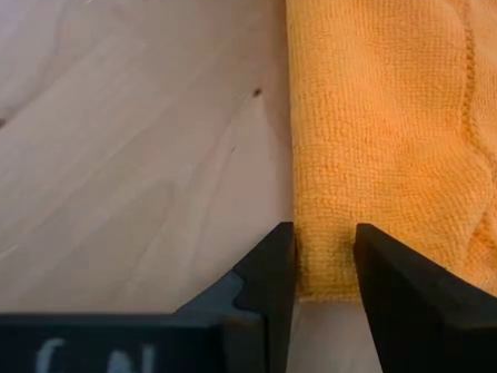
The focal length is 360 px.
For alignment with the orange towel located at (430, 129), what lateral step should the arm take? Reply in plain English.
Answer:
The side offset from the fingertips to the orange towel located at (430, 129) works out to 4.9 cm right.
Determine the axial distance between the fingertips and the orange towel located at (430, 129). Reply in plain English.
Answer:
The along-axis distance from the fingertips to the orange towel located at (430, 129) works out to 5.4 cm.
